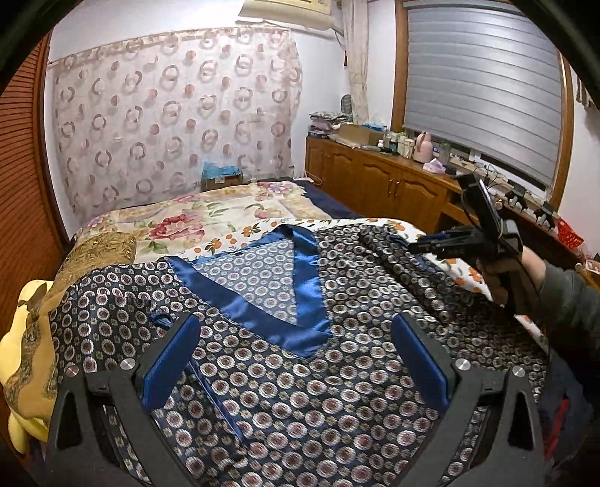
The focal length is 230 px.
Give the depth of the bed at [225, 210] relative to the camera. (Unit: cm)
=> approximately 104.6 cm
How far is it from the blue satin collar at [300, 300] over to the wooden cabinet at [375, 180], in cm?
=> approximately 143.7 cm
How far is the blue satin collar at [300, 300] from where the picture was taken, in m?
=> approximately 0.286 m
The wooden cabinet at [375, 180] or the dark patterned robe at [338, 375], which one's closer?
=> the dark patterned robe
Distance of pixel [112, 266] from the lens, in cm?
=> approximately 22.4 cm
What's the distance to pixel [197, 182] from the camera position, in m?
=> approximately 1.787 m
